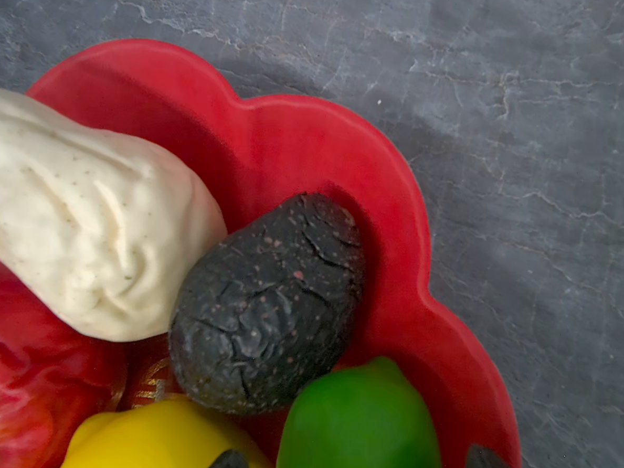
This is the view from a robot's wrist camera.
Q1. Starting at the dark avocado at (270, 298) in the picture, which direction, right or left, leads horizontally to the yellow lemon?
A1. left

Q2. If the image were flipped horizontally, which would be further left, the yellow lemon or the dark avocado?
A2. the dark avocado

Q3. If a gradient fades the image to black at its bottom edge, which of the yellow lemon or the dark avocado would be dimmed more?
A3. the yellow lemon

